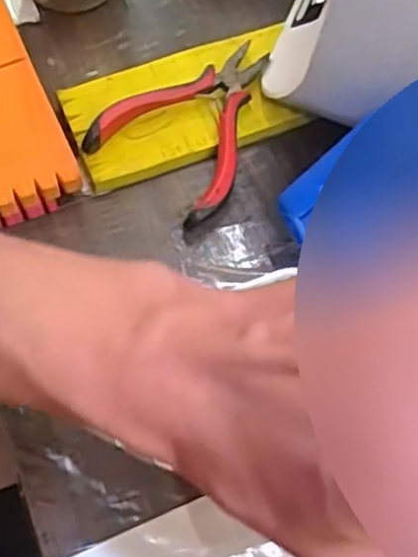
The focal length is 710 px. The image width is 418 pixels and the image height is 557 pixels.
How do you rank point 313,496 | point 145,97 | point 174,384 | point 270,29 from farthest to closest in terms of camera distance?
1. point 270,29
2. point 145,97
3. point 174,384
4. point 313,496

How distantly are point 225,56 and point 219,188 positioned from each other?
0.09 metres

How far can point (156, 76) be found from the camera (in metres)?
0.40

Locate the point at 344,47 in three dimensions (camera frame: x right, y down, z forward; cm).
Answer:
(6.1, -10.3, 31.2)

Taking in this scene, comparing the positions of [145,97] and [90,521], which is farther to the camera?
[145,97]

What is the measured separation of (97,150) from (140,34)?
105 mm

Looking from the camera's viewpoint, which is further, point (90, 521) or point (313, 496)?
point (90, 521)

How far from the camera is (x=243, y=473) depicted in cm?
19.0

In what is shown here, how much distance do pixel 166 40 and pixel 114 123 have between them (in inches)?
3.51

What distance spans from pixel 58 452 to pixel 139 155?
15.6 centimetres

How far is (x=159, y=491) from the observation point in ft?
1.05

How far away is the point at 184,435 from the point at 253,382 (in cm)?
2.7

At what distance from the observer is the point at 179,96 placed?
38.4cm

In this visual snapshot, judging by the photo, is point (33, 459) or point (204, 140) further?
point (204, 140)

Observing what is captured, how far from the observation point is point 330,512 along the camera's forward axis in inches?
6.72

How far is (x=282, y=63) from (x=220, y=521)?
24.7 cm

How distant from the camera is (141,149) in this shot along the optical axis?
1.249ft

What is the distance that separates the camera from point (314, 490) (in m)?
0.17

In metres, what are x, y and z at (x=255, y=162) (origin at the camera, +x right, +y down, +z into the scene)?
(0.026, -0.065, 0.392)

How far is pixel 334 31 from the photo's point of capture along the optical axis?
0.30 m

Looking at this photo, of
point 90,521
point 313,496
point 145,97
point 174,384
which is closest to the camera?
point 313,496

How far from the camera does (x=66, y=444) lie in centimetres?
32.6

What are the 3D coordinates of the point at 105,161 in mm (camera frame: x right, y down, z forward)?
(-55, -63, 376)
